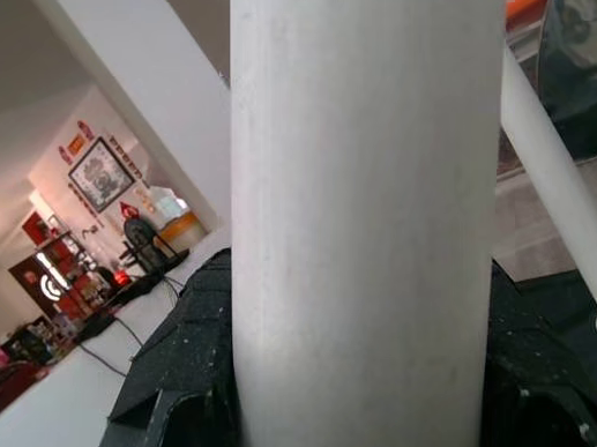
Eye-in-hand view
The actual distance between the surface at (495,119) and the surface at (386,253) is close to 2cm.
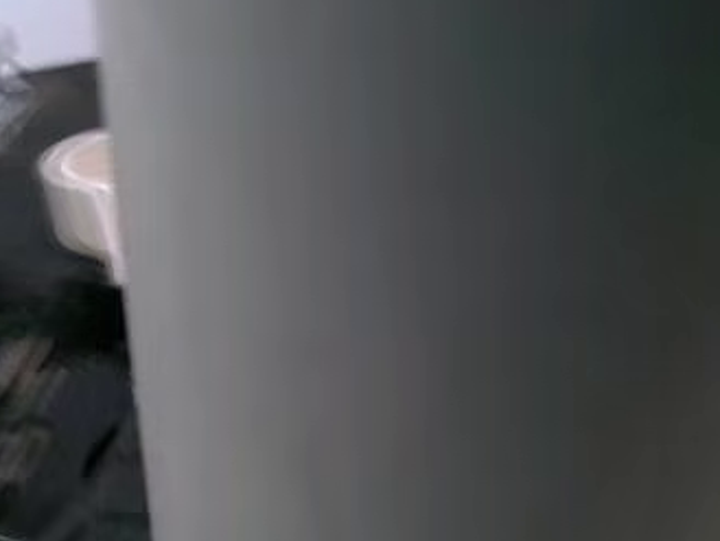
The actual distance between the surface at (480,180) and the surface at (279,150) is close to 1cm.
